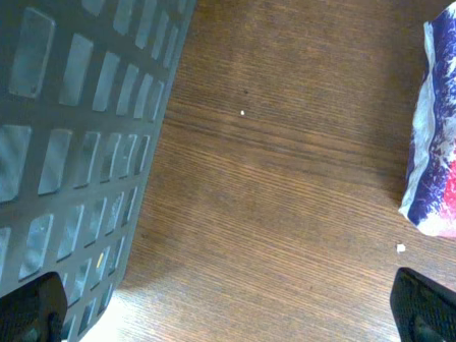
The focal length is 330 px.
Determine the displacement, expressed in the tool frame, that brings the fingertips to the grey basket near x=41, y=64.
left 2.5 in / up 2.2 in / forward 1.8 in
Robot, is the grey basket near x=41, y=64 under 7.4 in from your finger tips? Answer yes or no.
yes
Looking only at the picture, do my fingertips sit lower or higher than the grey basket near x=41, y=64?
lower
